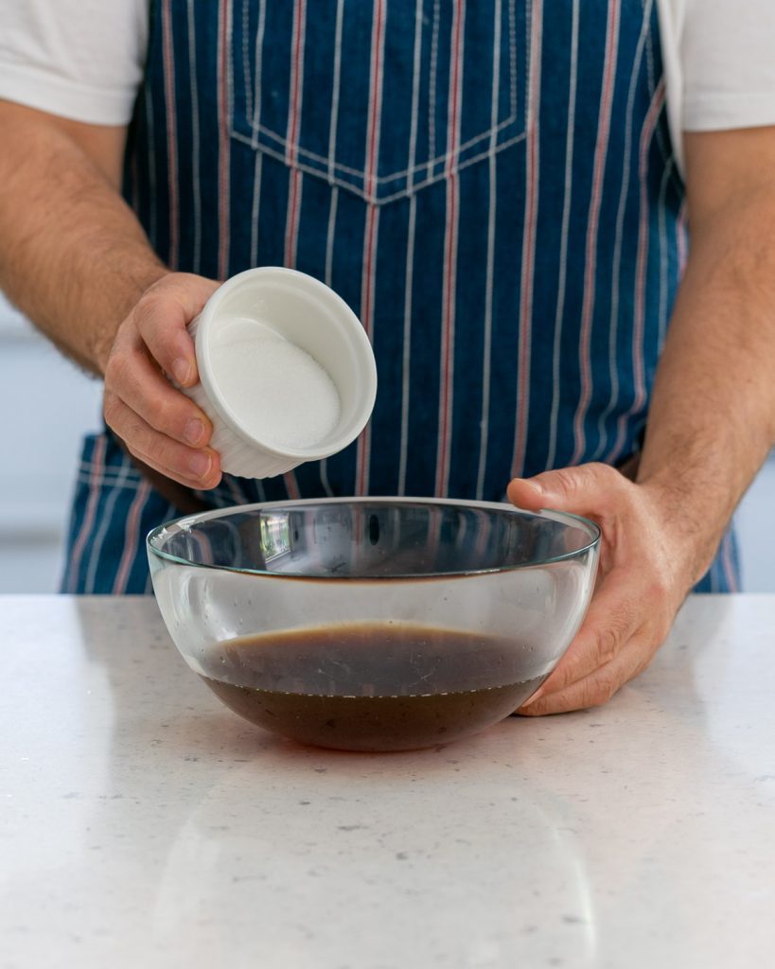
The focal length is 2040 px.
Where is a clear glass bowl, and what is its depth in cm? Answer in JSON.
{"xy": [372, 610], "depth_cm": 88.3}
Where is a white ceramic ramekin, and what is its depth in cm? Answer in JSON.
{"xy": [302, 328], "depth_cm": 99.9}
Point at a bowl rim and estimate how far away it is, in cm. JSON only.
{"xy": [370, 499], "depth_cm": 102.1}
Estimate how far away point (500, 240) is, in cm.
130.1
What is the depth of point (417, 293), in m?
1.306
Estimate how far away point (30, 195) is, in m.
1.249
